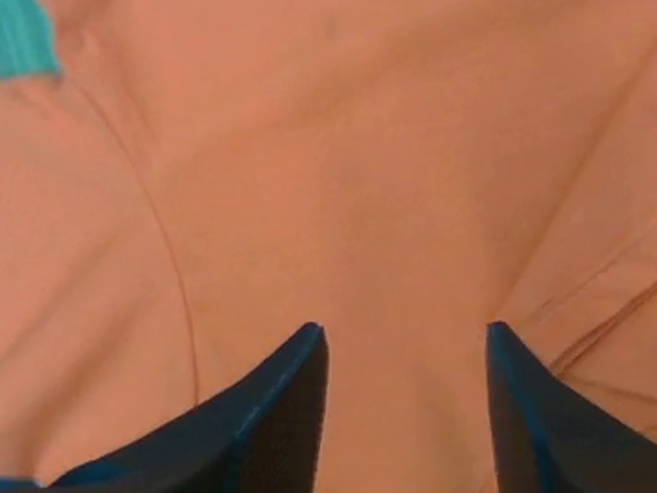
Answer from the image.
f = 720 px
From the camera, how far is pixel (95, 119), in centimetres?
28.4

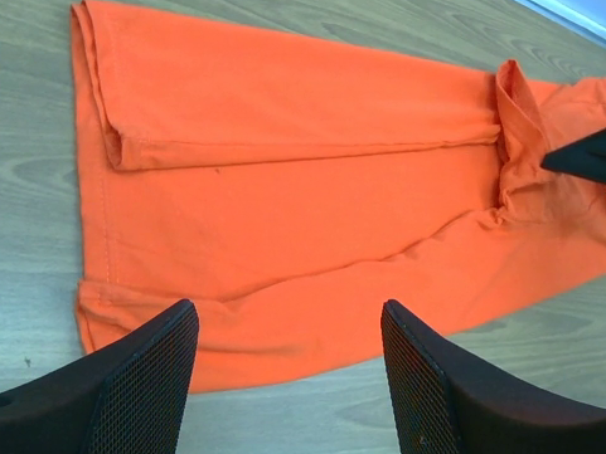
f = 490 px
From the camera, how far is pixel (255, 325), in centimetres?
30.8

